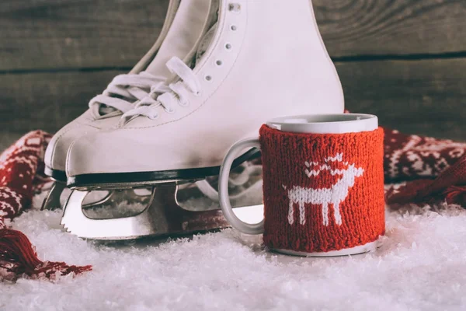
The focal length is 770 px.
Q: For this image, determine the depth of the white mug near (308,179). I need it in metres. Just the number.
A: 0.547
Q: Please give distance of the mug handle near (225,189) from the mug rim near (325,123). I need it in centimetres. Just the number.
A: 9.3
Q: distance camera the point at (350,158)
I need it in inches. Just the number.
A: 21.5
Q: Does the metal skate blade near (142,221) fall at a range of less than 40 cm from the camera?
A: No.
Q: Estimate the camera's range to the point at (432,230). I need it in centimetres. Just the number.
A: 58.3
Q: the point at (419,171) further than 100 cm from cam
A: No.
